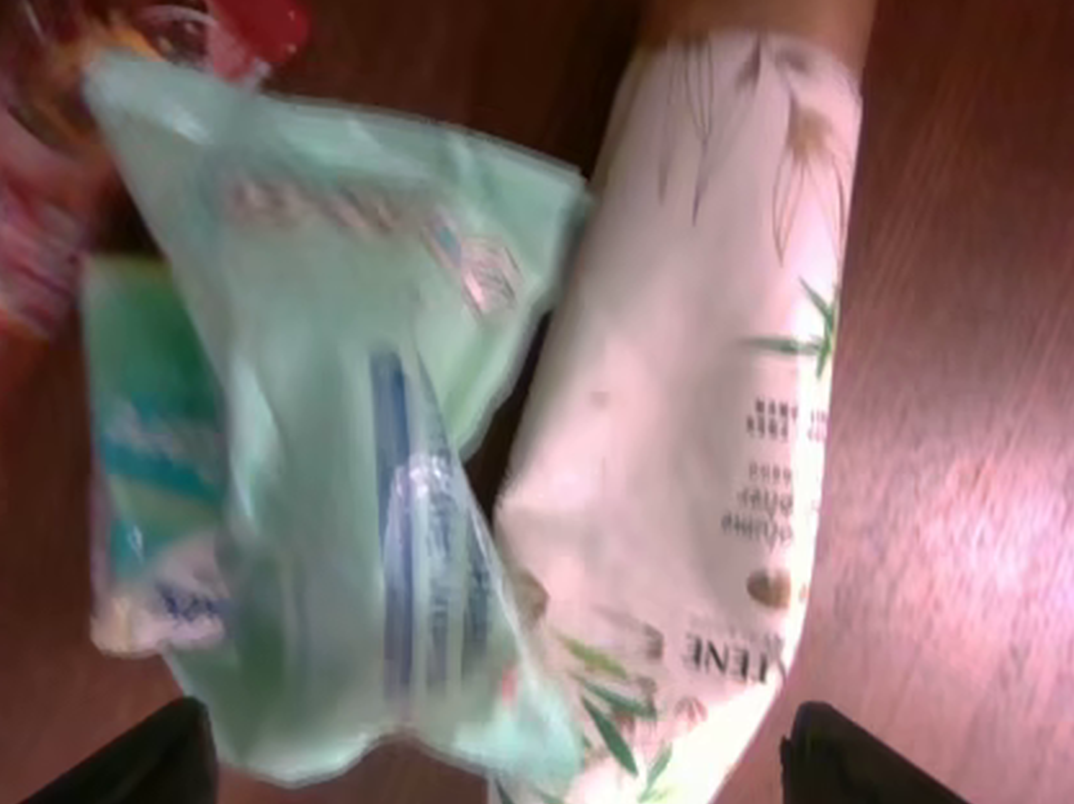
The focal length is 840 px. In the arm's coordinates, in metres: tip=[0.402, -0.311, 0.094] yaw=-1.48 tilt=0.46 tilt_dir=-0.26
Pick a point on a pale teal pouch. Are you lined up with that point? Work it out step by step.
Pale teal pouch: at (361, 233)
Going straight down, the gripper lands at: (449, 650)
Gap right in the image ≈ -0.015 m
Gap up in the image ≈ 0.072 m
Image right, in the arm's axes = (cos(yaw), sin(yaw)) = (cos(-1.48), sin(-1.48)) = (0.091, -0.996)
Image up, in the arm's axes = (-sin(yaw), cos(yaw)) = (0.996, 0.091)
Move = gap right × image right + gap up × image up = -0.015 × (0.091, -0.996) + 0.072 × (0.996, 0.091) = (0.070, 0.021) m
Goal = tip + move = (0.402, -0.311) + (0.070, 0.021) = (0.472, -0.290) m
Length of the move = √(0.070² + 0.021²) = 0.073 m
Lined up (within 0.02 m)? 0.073 ≥ 0.02, so no
